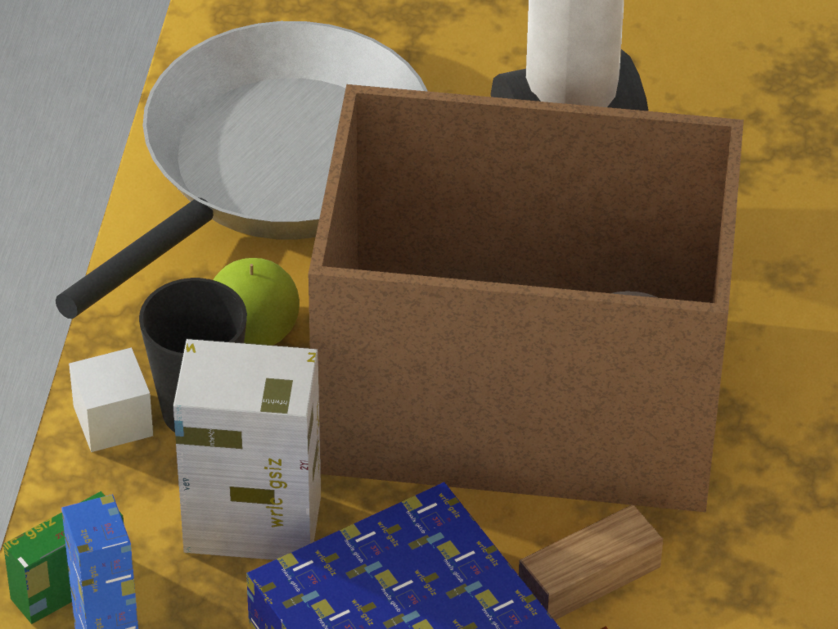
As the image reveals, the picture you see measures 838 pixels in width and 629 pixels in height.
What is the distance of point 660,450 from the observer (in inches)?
95.67

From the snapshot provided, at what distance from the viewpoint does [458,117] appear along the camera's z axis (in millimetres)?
2472

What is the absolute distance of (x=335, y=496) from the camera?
248.3 centimetres

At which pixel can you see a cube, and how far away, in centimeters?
(111, 400), 248.1 centimeters

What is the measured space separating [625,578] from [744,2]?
2.175ft

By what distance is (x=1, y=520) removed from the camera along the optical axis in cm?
353.3

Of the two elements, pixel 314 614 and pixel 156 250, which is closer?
pixel 314 614

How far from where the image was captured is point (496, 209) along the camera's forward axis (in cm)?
253.8

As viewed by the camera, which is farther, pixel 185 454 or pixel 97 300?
pixel 97 300

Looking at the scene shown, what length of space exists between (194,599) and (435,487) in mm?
196

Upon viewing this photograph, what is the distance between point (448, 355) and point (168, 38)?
57.7cm

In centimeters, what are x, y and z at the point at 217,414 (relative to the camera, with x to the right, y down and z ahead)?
(-14.3, 7.1, 232.4)

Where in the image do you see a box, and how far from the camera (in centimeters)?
(248,449), 234.9 centimeters

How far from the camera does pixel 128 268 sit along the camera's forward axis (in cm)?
256.3

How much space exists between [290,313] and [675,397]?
0.339m

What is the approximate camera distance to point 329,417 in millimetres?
2448

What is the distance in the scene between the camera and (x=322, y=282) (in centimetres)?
234.2

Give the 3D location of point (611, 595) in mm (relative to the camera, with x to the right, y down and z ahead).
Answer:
(142, 208, 2420)
